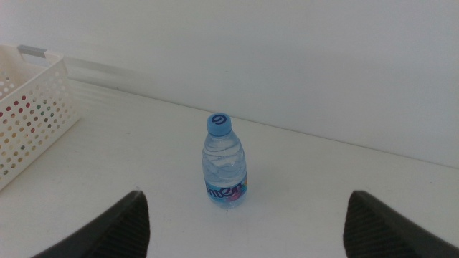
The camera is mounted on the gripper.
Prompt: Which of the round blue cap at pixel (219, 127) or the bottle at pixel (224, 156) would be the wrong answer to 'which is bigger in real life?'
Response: the round blue cap

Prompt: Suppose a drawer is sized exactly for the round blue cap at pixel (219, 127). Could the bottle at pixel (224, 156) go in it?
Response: no

